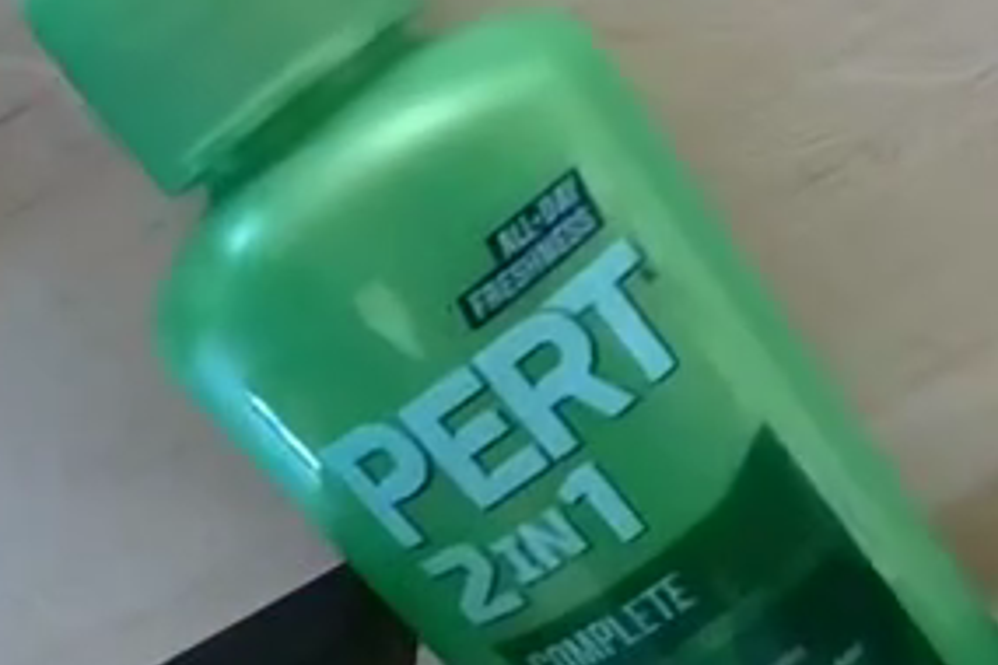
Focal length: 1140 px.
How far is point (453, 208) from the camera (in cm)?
6.8
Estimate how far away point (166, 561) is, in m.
0.10
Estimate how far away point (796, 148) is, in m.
0.09
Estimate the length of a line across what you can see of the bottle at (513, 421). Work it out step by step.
Actual span ~ 3.4 cm
Edge pixels: (345, 550), (735, 253)
Span in pixels = sqrt((735 - 345)**2 + (550 - 253)**2) = 490 px
